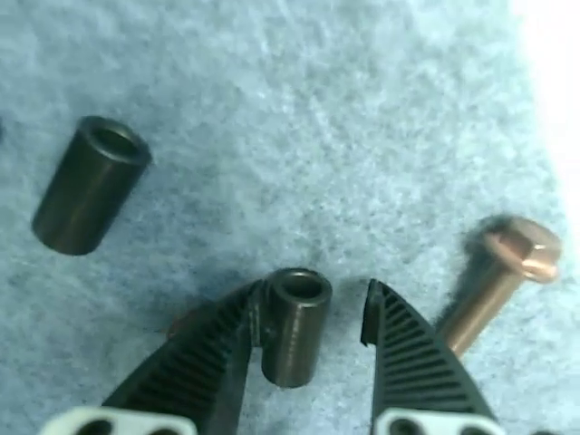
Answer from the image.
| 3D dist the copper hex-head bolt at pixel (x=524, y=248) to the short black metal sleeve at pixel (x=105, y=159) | 0.10 metres. |
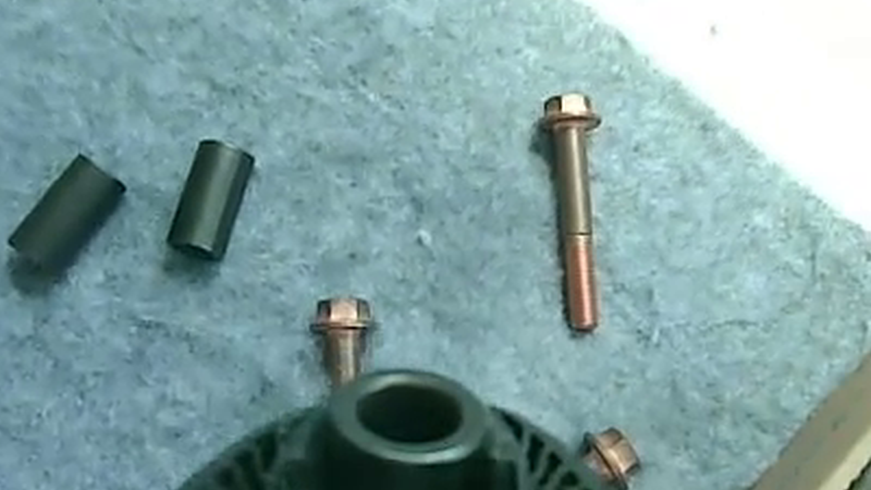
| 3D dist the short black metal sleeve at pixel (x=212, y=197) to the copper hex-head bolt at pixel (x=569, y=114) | 0.11 metres. |
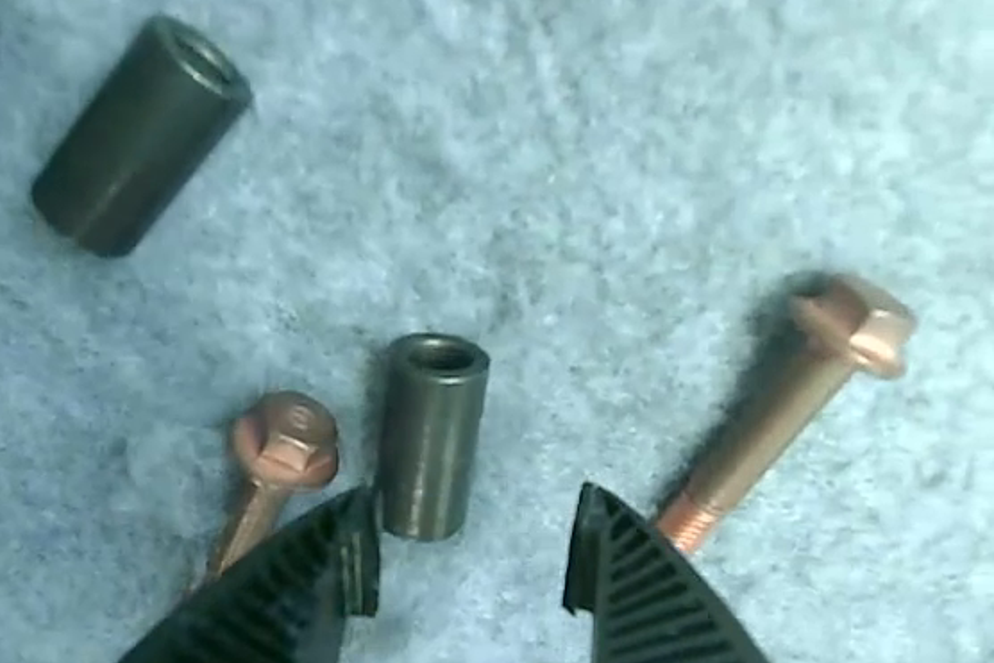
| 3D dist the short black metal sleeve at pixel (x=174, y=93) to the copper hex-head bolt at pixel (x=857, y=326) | 0.11 metres. |
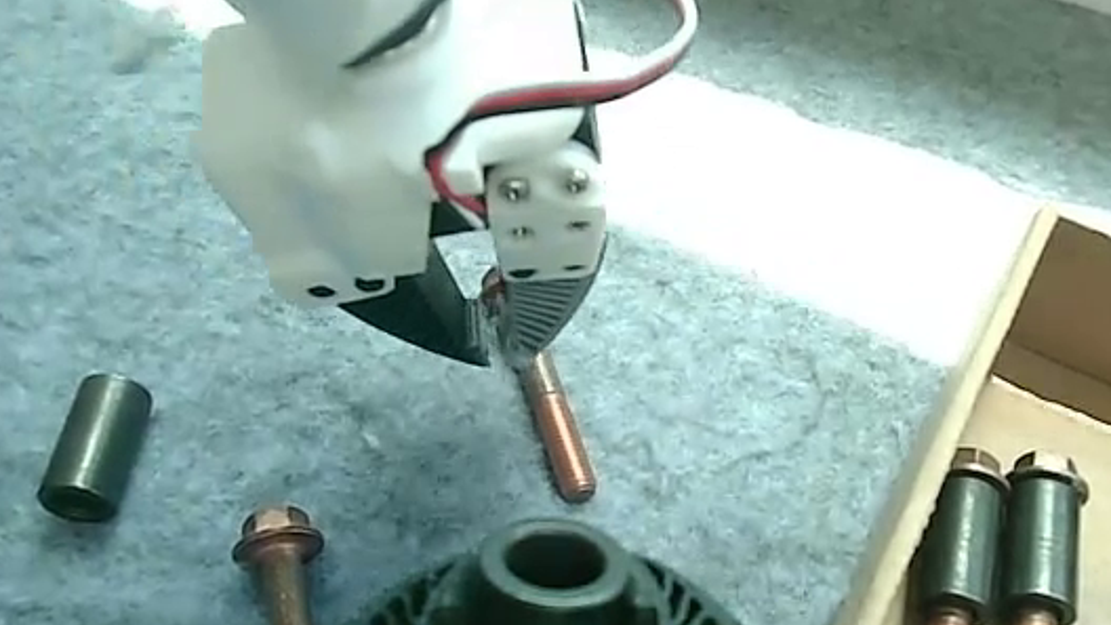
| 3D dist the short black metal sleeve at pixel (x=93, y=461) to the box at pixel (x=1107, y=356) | 0.27 metres. |
